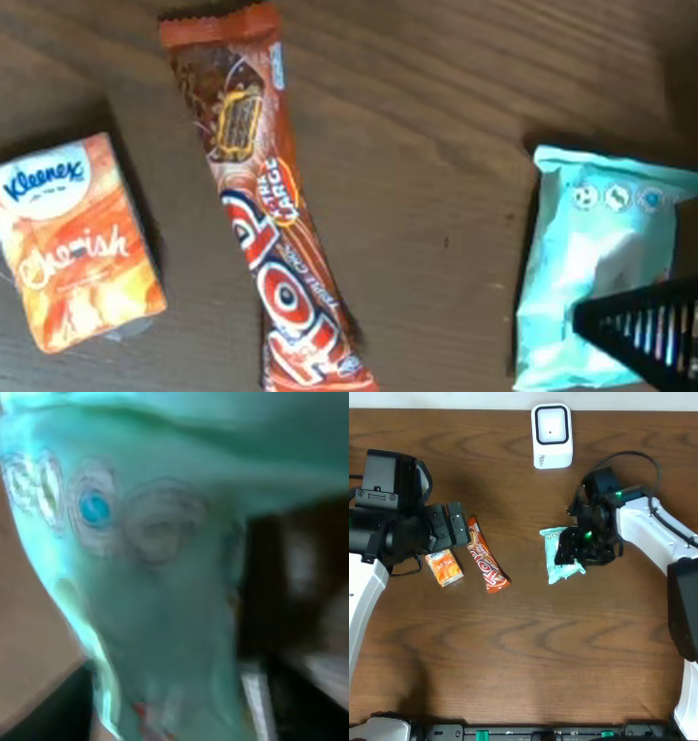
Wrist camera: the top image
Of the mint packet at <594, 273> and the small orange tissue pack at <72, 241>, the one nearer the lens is the small orange tissue pack.
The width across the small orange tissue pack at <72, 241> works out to 0.05 meters.
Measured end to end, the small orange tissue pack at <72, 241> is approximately 0.07 meters.
